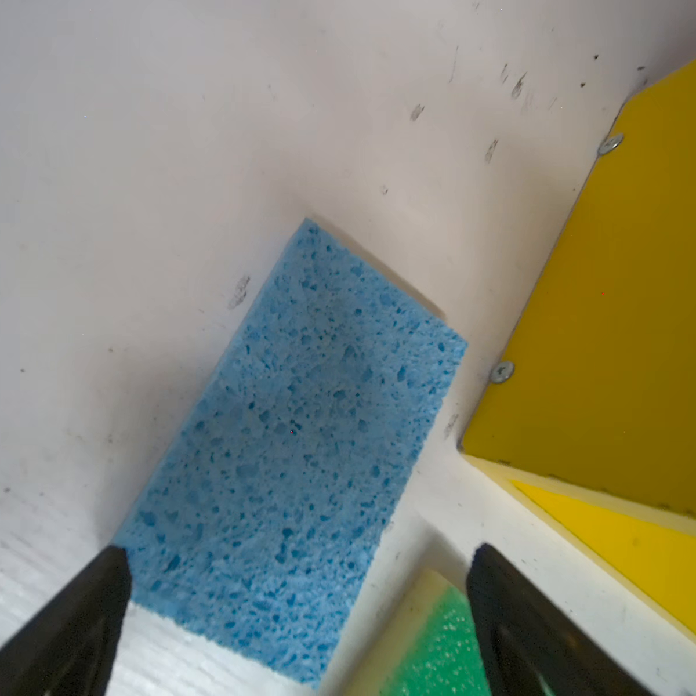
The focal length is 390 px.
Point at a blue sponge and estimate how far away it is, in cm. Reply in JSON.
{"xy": [253, 528], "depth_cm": 11.9}
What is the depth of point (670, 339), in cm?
11.2
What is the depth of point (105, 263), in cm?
12.7
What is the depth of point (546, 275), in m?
0.17
